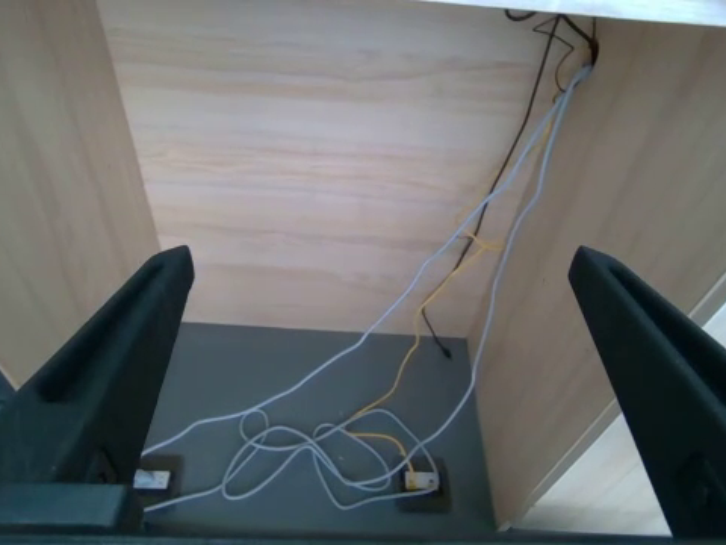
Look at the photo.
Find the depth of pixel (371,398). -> 1.129 meters
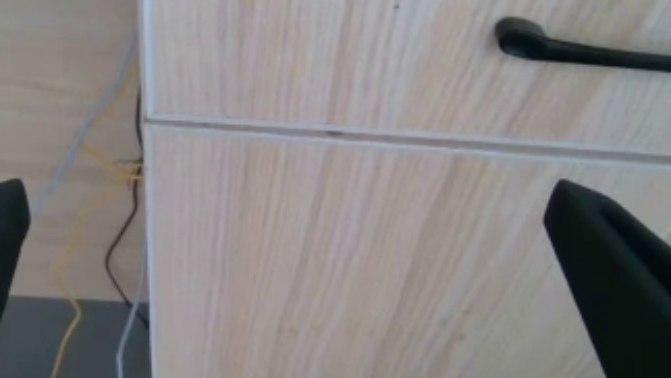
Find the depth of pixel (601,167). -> 0.297 meters
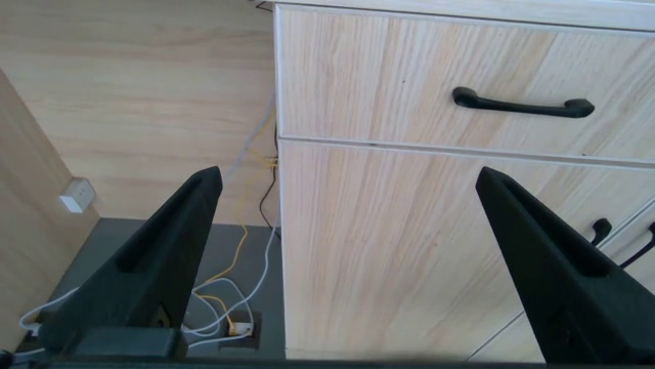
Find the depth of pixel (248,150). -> 0.958 meters
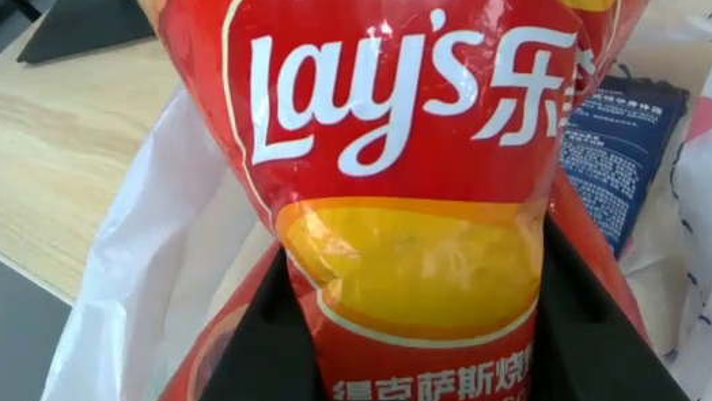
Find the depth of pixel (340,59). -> 0.065 meters
